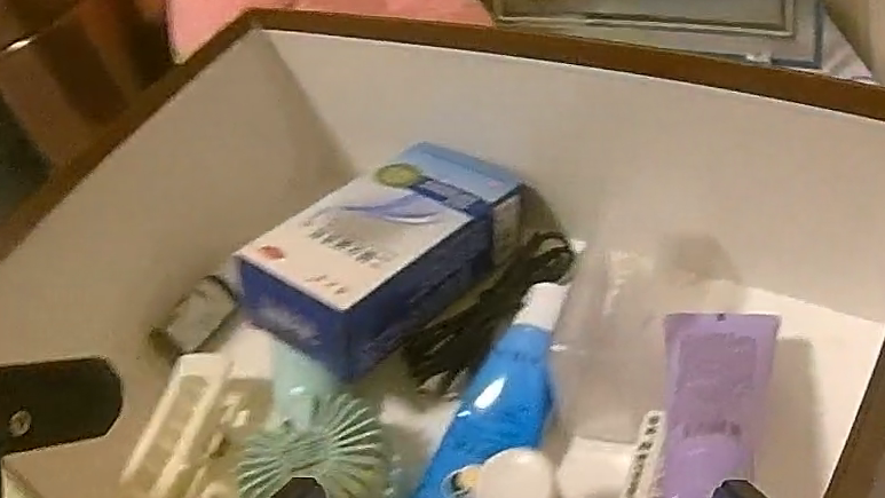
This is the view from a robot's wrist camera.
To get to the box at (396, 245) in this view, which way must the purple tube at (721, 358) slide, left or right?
Left.
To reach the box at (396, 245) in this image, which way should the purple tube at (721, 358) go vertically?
Up.
